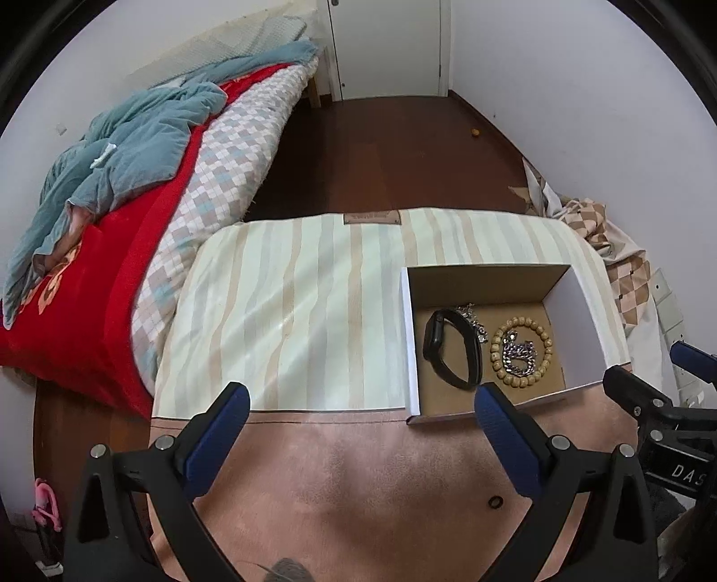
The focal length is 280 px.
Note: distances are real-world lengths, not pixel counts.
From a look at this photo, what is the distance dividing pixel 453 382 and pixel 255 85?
1228 mm

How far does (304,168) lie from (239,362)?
1.195 meters

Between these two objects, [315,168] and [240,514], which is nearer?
[240,514]

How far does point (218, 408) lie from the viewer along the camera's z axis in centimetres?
8.5

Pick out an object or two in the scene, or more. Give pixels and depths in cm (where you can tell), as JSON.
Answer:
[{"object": "red blanket", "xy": [90, 313]}, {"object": "black smartwatch", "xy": [453, 349], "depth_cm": 25.1}, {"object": "open cardboard box", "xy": [591, 323], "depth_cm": 18.2}, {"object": "striped cloth", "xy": [291, 291], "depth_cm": 29.5}, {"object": "coiled silver chain", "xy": [517, 355]}, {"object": "wooden bead bracelet", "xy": [495, 353]}]

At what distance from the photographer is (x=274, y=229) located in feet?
1.161

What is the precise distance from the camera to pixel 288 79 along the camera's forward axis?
0.835 m

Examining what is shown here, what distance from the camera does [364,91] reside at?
1.671 meters

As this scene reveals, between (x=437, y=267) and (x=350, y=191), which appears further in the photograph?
(x=350, y=191)

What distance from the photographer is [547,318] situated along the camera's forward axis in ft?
0.838

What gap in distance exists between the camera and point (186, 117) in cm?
45.4

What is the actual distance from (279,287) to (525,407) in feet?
0.944

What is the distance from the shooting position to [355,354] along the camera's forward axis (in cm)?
25.7

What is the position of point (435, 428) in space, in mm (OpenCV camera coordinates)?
(66, 109, 218)

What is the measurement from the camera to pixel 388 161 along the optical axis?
3.875 feet

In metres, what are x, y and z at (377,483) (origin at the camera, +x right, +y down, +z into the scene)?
(0.015, 0.153, 0.197)

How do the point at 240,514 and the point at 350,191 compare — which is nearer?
the point at 240,514

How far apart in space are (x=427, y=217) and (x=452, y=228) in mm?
36
